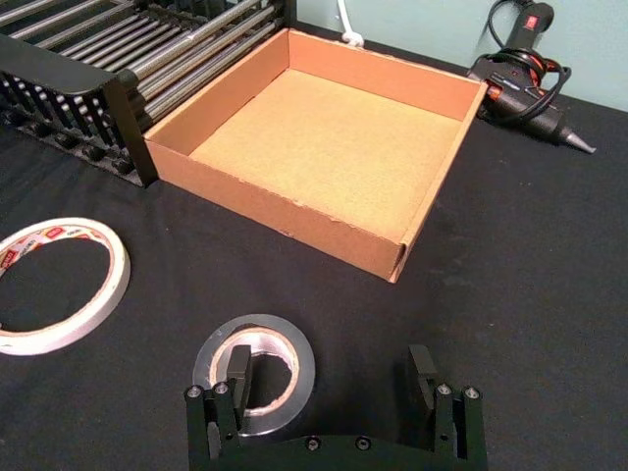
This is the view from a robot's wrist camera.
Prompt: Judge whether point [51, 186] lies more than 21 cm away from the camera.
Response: Yes.

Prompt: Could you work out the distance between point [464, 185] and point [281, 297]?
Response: 17.2 cm.

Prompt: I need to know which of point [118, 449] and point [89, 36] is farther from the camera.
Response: Point [89, 36].

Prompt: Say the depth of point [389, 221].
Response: 27.6 cm.

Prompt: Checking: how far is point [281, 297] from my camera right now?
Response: 23.7 cm.

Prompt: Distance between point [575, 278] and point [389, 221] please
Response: 12.7 cm.

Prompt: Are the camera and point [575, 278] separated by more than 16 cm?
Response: Yes.

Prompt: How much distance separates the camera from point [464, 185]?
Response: 30.3 cm.

